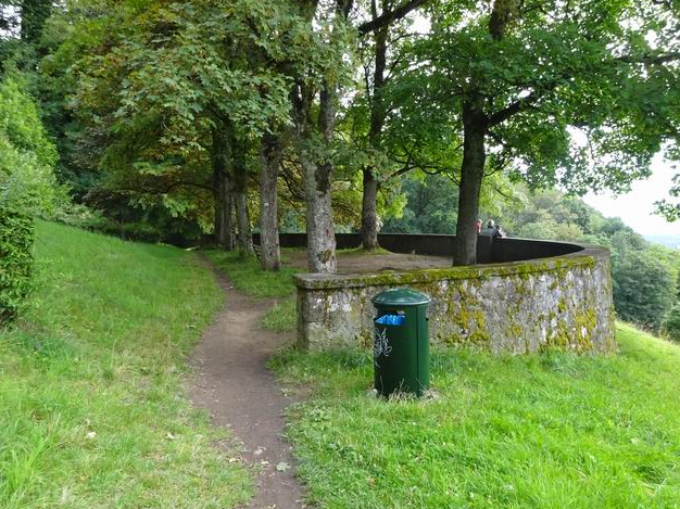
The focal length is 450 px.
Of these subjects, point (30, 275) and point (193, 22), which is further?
point (193, 22)

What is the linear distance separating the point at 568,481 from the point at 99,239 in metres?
13.5

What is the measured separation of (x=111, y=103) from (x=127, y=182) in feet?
27.7

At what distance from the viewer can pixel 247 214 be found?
54.9 feet

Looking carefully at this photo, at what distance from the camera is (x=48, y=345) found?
4.59 metres

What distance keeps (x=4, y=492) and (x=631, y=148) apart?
11675 mm

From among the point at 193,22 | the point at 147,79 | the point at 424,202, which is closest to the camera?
the point at 147,79

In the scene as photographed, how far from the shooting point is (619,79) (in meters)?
7.81

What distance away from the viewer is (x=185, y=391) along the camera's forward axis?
500cm

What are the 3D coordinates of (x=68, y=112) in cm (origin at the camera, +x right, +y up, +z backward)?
(-1381, 726, -2320)

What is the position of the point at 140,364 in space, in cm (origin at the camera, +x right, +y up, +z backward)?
(-232, -128, -532)

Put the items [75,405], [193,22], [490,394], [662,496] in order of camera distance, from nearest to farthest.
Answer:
[662,496], [75,405], [490,394], [193,22]

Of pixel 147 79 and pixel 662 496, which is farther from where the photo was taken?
pixel 147 79

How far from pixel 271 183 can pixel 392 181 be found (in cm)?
504

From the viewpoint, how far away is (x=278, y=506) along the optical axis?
10.00 ft

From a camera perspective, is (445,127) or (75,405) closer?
(75,405)

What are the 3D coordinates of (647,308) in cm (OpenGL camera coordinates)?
(2323, -408, -3383)

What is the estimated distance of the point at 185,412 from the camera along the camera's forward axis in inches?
171

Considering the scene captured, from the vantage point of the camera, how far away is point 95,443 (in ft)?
10.2

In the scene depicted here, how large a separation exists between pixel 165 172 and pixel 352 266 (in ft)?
30.1

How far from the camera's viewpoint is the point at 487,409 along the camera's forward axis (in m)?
4.12

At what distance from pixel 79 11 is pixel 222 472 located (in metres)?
20.3

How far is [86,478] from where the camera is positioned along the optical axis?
2.72 metres
